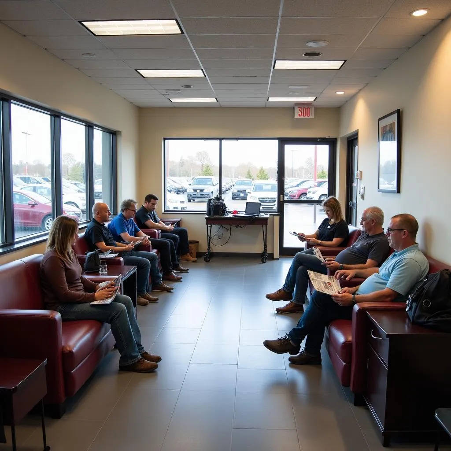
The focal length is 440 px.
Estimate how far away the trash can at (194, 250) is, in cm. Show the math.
Edge pixels: (194, 240), (194, 257)
True size ≈ 32.2 cm
Apparent size = 257 − 240 = 17 px
Distance = focal length × true size ÷ apparent size = 440 × 32.2 ÷ 17 = 833.4 cm
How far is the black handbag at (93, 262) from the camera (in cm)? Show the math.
Edge pixels: (92, 251), (92, 272)
True size ≈ 19.4 cm
Apparent size = 272 − 251 = 21 px
Distance = focal length × true size ÷ apparent size = 440 × 19.4 ÷ 21 = 406.5 cm
